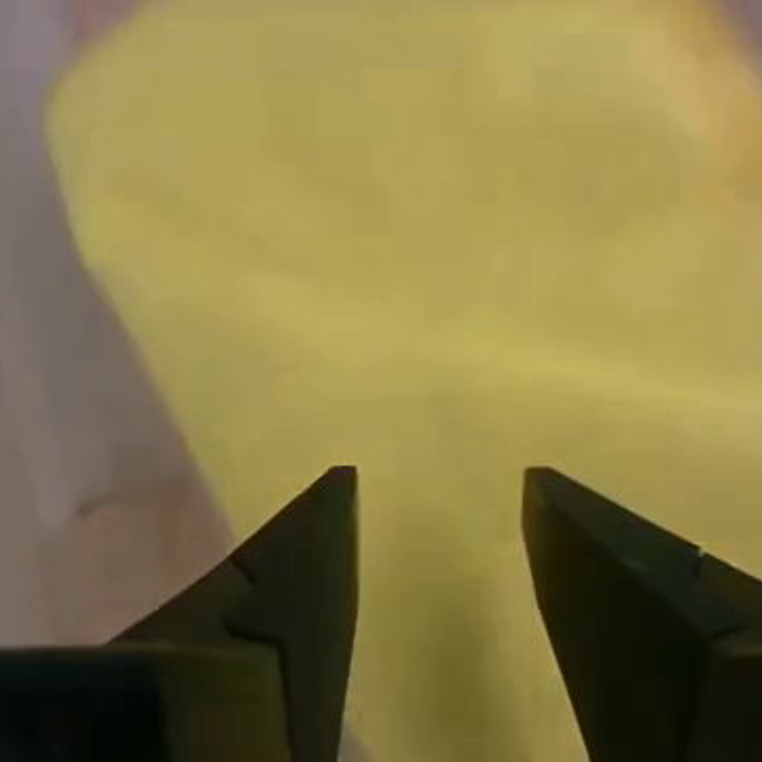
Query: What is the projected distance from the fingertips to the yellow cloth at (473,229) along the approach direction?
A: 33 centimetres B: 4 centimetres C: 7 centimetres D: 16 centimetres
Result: C: 7 centimetres
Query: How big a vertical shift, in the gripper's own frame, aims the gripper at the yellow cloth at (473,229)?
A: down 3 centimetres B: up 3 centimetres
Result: B: up 3 centimetres
